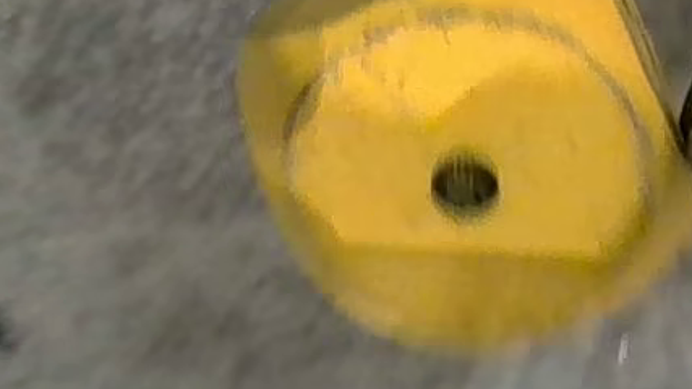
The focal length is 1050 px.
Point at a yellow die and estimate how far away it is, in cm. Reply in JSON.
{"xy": [474, 177], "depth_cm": 12.4}
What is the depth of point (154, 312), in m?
0.214
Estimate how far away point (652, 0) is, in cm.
16.9
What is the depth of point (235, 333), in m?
0.212
